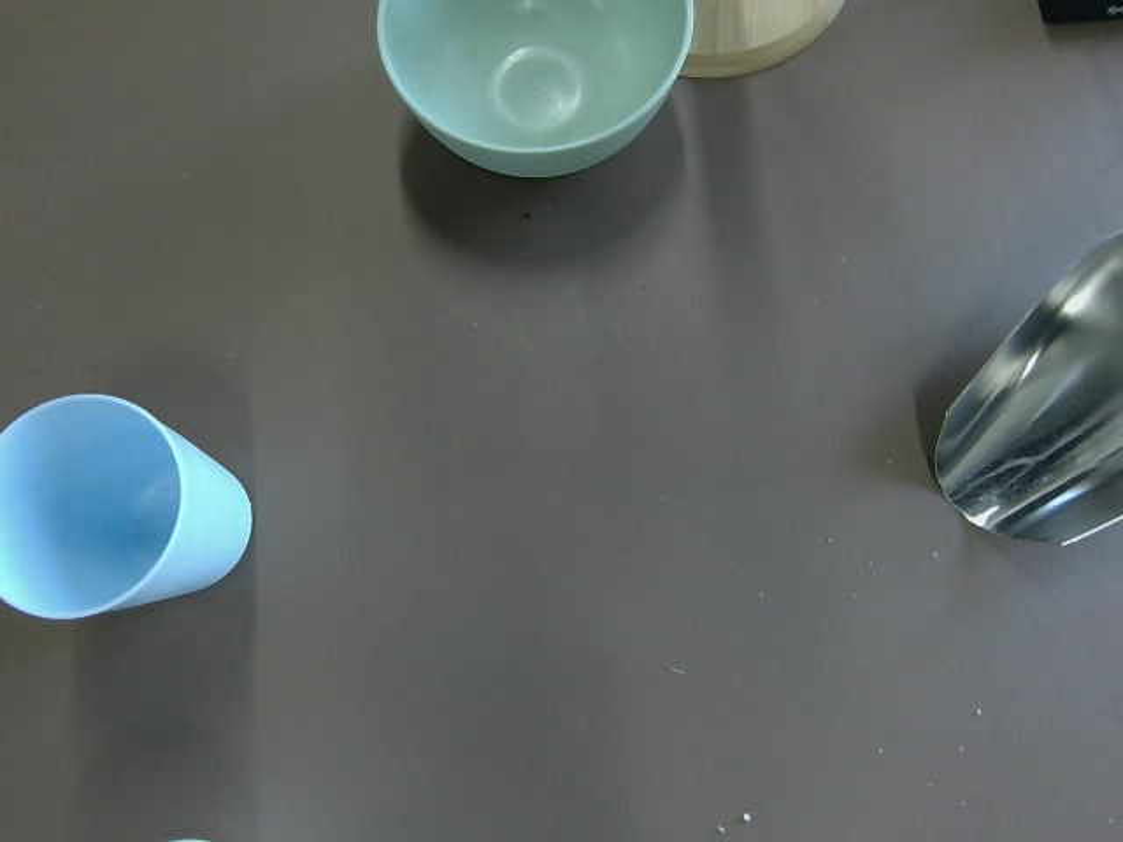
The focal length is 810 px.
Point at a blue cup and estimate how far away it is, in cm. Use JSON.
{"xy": [116, 509], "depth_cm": 34.7}
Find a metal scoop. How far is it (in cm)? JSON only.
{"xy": [1036, 439], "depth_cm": 32.5}
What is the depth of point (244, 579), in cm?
34.8
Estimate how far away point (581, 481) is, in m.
0.35
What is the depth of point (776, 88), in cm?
39.4
